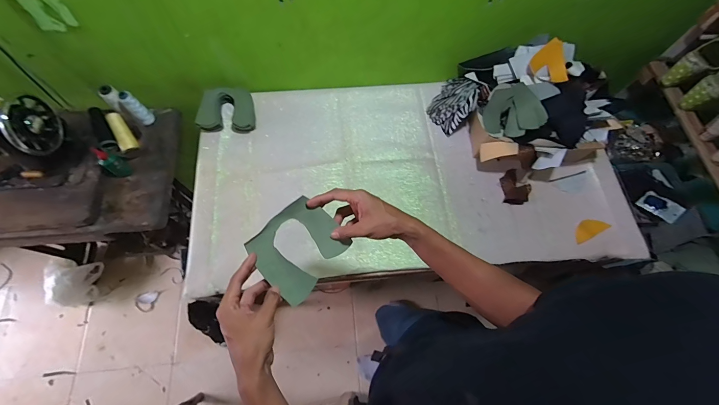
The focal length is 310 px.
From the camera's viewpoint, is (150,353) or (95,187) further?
(150,353)

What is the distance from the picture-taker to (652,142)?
0.99 metres

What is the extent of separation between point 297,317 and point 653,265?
1270mm

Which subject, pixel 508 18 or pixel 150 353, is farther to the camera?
pixel 150 353

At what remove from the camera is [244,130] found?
2.983ft

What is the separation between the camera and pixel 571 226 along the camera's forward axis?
0.84 metres

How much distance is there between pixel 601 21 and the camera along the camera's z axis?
0.99 meters

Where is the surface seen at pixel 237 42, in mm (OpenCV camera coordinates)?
(-320, -420, 809)

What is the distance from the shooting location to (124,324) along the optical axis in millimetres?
1415

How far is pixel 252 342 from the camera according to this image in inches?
15.20

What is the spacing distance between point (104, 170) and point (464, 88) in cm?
101.9

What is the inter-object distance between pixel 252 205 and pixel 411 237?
1.762 ft

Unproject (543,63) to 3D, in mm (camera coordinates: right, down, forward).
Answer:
(503, -379, 843)

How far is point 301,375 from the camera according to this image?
4.452ft

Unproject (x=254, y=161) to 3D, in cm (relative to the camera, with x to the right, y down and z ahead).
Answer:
(-30.6, -11.9, 89.5)

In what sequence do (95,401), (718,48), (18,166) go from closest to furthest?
(718,48) < (18,166) < (95,401)

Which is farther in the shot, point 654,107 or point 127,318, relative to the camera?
point 127,318

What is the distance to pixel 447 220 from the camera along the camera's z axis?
0.85 m

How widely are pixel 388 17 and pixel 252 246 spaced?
0.69 meters

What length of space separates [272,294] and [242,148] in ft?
1.97

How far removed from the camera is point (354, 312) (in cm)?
144.8

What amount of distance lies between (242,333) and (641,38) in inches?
50.95

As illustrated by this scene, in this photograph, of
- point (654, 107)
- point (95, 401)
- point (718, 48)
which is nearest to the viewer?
point (718, 48)
